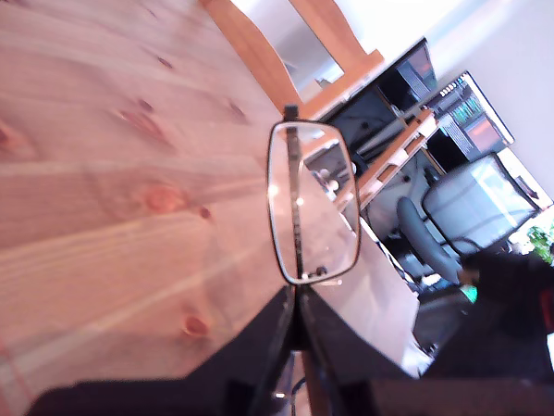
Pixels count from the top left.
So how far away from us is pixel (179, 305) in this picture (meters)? approx. 0.246 m
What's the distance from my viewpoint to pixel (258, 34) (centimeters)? approx. 76.6 cm
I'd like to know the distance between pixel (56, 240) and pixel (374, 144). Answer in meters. approx. 3.297 m
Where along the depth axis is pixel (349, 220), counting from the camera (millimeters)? approx. 135 mm
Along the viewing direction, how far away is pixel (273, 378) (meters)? approx. 0.090 m
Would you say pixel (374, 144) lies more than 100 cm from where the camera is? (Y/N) Y
